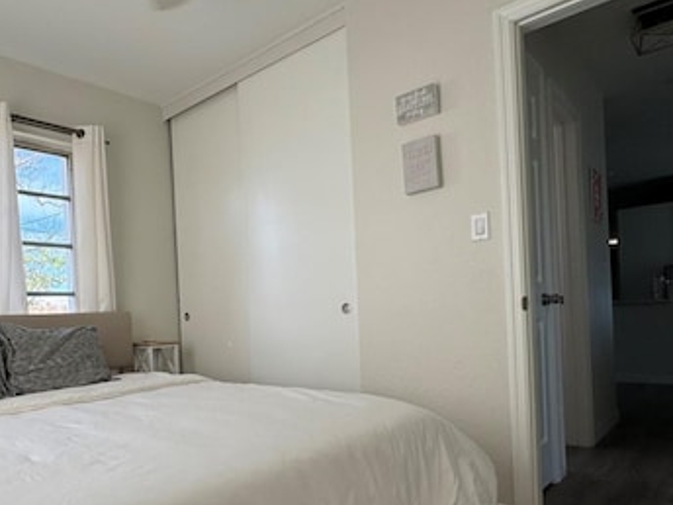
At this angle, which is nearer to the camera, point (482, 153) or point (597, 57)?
point (482, 153)

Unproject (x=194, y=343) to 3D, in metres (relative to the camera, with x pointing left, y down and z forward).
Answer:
(1.08, 0.68, 3.55)

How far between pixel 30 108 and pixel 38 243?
824 mm

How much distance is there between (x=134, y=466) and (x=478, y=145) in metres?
1.98

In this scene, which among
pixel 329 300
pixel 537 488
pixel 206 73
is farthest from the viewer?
pixel 206 73

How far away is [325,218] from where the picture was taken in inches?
115

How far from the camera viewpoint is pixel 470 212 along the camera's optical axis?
2.41m

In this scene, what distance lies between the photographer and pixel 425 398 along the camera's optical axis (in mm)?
2444

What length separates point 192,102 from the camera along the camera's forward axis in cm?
362

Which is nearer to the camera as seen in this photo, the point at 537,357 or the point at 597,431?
the point at 537,357

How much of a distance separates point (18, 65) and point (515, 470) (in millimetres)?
3452

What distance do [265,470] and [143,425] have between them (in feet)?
1.68

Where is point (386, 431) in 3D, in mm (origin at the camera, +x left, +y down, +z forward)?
(-126, 506, 1397)

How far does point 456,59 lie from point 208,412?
190cm

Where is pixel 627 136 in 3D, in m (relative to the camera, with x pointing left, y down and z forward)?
(-2.81, -1.09, 6.06)

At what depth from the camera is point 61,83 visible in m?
3.14

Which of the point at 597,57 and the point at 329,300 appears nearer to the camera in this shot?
the point at 329,300

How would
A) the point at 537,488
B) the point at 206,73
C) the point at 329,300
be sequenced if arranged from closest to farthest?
the point at 537,488 < the point at 329,300 < the point at 206,73

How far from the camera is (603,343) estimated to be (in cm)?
413

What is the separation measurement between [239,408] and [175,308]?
2283mm

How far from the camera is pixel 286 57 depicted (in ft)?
10.4

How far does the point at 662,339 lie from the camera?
6.01 m

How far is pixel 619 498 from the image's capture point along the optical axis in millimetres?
2552
